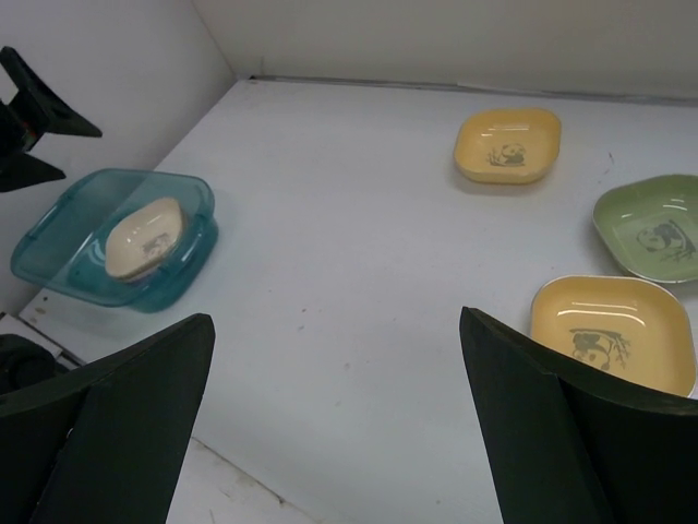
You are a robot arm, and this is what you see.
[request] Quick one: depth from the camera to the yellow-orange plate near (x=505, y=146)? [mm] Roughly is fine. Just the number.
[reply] 653
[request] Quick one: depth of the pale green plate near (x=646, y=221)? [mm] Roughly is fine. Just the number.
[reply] 515
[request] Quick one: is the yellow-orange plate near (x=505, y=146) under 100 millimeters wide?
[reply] no
